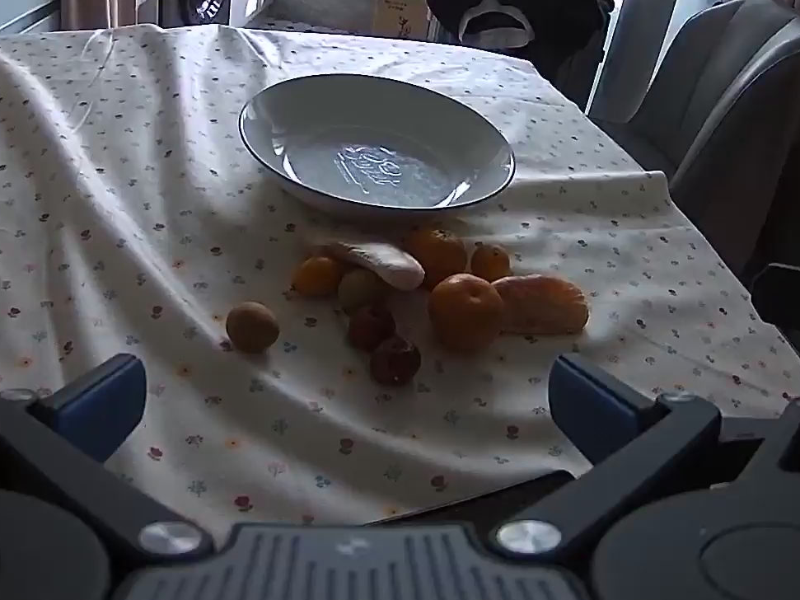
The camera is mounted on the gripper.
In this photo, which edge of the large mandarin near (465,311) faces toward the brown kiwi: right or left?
left
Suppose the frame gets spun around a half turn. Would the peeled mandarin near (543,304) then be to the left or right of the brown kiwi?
left
